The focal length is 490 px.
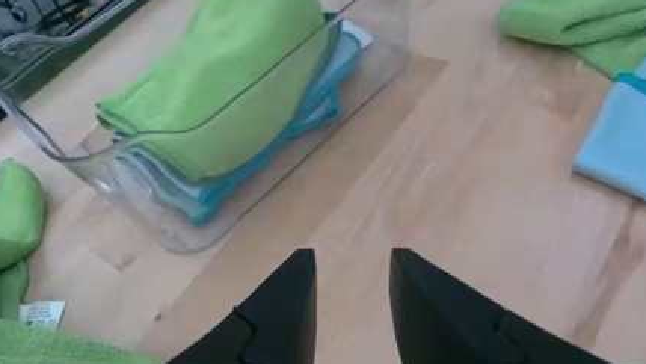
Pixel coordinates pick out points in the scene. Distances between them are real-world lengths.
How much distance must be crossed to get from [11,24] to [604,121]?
9.564 feet

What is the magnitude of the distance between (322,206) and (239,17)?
0.416ft

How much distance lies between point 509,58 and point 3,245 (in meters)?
0.368

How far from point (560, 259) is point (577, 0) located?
181 millimetres

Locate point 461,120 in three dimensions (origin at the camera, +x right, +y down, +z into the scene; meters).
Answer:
(0.089, -0.040, 0.320)

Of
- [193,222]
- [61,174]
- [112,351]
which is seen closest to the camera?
[112,351]

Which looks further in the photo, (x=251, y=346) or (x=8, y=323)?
(x=8, y=323)

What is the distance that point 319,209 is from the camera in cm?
30.2

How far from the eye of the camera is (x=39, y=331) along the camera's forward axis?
0.267 m

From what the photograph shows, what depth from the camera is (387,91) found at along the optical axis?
13.90 inches

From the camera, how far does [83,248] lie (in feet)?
1.072

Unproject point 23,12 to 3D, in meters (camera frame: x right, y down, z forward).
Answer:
(-1.566, -0.883, 2.497)

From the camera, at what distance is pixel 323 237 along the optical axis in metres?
0.288

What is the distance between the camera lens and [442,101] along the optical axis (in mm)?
334

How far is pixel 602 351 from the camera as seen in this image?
0.217 meters

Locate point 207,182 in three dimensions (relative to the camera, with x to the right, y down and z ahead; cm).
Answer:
(-6.7, 0.0, 28.1)

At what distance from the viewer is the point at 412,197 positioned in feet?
0.958

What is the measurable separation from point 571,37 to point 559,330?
0.195m

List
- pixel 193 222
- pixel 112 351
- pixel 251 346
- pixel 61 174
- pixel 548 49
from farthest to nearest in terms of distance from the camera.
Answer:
pixel 61 174, pixel 548 49, pixel 193 222, pixel 112 351, pixel 251 346

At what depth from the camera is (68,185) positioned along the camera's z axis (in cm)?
37.1

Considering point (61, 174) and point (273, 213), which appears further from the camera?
point (61, 174)

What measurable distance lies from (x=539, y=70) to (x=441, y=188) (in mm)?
115

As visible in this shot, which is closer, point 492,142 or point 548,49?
point 492,142
